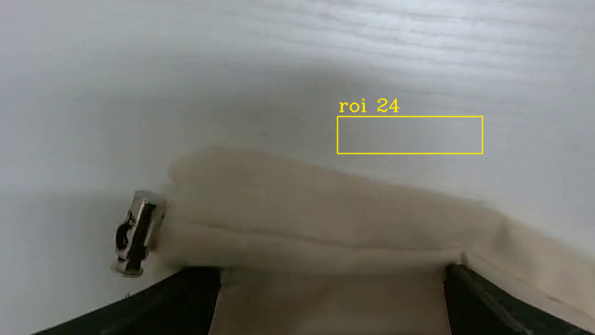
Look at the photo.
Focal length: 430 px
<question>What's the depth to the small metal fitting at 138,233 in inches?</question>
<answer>Close to 4.8 in.</answer>
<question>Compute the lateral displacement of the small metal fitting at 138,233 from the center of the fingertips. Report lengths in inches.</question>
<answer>2.1 in to the left, approximately.</answer>
